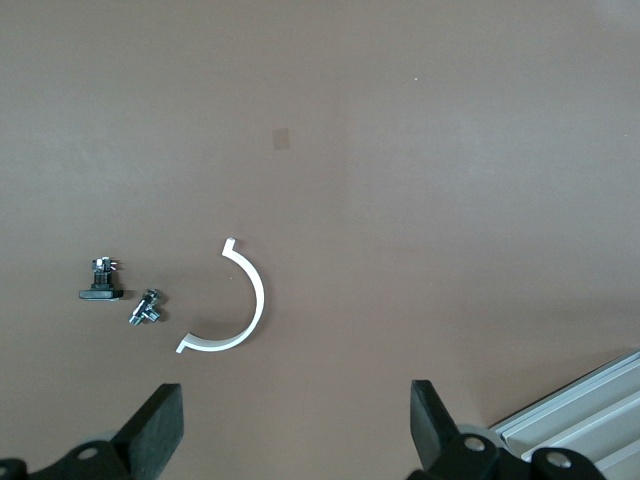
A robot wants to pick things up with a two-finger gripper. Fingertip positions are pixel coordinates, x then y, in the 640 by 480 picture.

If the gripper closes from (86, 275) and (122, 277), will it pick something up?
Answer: Yes

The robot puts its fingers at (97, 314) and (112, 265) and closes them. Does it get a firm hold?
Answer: No

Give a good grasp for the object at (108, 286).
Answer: [[104, 251], [106, 303]]

